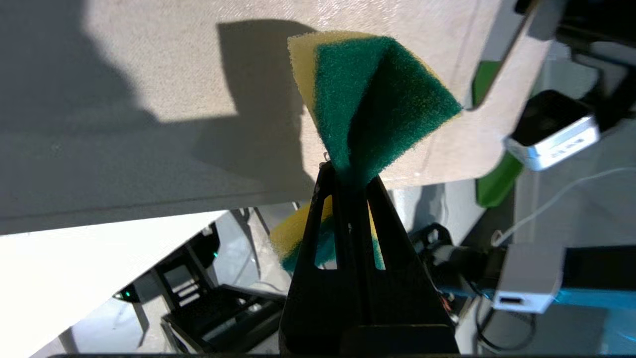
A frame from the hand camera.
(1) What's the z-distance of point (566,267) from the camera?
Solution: 0.421 metres
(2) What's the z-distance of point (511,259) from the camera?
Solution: 0.475 metres
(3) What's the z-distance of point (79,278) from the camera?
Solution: 0.271 metres
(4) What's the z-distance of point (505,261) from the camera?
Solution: 0.480 metres
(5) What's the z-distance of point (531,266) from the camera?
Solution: 0.448 metres
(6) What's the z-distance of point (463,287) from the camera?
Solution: 0.529 metres
